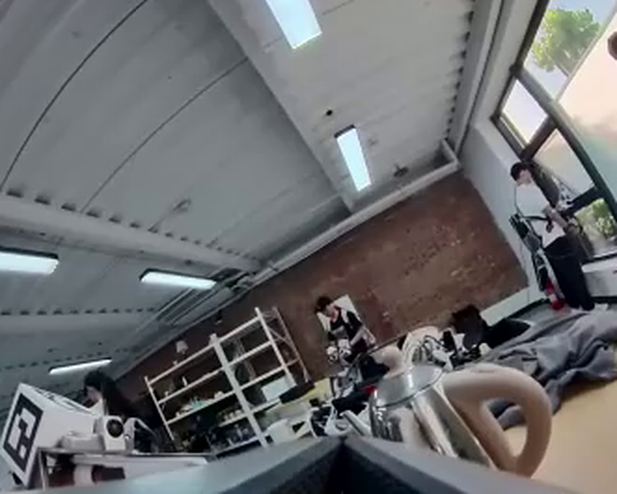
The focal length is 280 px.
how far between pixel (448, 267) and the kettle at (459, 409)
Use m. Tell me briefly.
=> It comes to 4.13 meters.
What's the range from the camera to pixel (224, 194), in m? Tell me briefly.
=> 3.00 meters.
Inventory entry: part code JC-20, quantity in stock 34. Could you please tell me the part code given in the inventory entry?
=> The part code is JC-20.
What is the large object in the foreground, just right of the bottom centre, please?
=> A metal kettle with a beige handle.
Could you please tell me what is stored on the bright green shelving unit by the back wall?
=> The shelving unit is white, not green.
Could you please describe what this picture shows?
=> It is a tilted view of a workshop-like room with a few people, a brick wall, shelving, ceiling lights and large windows, with a shiny metal item and some grey fabric in the foreground.
